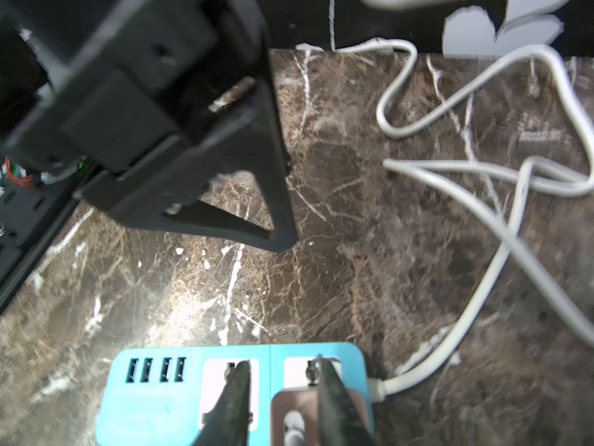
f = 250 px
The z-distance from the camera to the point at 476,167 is 24.9 cm.
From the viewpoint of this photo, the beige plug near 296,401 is 10.2 cm away.
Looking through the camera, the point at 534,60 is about 33.4 cm away.
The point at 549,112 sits 29.0 cm from the camera.
